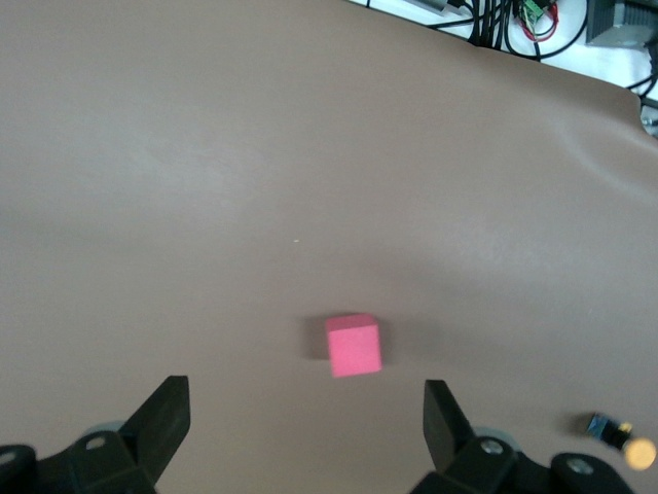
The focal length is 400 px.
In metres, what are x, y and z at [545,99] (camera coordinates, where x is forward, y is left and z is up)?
(0.535, -0.288, 0.206)

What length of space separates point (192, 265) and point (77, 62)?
11.38 inches

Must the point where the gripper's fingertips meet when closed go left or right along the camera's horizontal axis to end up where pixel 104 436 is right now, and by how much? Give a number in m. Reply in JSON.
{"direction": "left", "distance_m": 0.051}

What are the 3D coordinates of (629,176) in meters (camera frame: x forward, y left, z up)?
(0.553, -0.417, 0.105)

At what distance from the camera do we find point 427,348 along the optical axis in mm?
557

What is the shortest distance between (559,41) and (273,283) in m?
0.502

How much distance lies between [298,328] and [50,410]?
350 millimetres

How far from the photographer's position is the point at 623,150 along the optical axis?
1.797ft

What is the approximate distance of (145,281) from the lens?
524 mm

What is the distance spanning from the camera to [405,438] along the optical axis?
56.7 cm

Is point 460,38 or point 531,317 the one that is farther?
point 531,317

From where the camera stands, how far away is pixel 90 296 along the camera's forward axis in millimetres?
521

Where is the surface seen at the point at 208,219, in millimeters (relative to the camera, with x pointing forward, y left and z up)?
(522, 162, 41)

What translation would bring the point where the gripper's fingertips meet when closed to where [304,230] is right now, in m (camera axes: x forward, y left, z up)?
(0.367, 0.026, 0.091)

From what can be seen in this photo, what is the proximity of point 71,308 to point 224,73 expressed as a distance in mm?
366

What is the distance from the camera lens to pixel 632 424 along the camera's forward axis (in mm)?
592

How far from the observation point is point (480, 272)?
55.2cm

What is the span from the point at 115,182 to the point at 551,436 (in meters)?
0.708

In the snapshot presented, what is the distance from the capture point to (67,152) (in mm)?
502

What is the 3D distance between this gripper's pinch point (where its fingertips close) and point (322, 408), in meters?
0.421

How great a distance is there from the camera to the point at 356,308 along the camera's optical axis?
545mm

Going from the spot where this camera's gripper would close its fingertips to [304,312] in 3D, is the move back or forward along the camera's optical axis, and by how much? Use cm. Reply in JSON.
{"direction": "forward", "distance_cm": 37.7}

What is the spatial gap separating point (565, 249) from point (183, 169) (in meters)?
0.533

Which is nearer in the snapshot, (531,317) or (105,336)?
(105,336)
